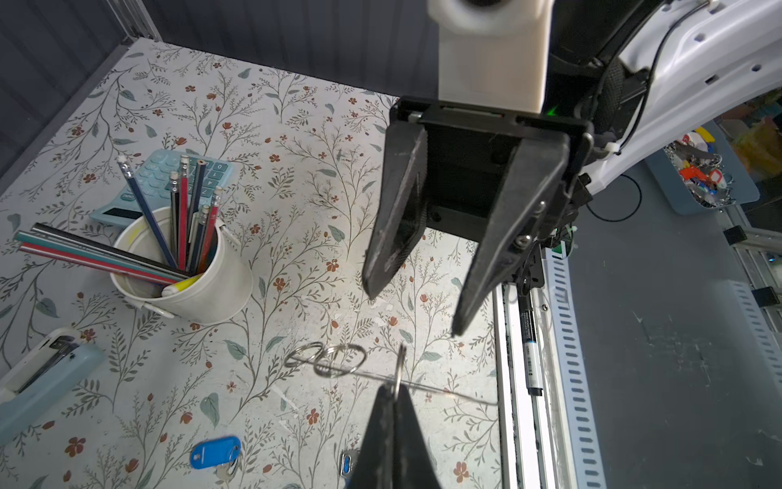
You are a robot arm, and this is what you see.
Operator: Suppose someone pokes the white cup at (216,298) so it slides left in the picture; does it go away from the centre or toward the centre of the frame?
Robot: away from the centre
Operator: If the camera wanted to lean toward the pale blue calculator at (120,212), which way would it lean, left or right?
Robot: left
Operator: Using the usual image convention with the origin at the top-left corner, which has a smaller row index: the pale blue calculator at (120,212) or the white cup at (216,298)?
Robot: the pale blue calculator
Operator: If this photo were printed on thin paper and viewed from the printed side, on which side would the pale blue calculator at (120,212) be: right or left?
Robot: left
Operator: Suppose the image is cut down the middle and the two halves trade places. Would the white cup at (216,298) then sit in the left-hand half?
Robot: no
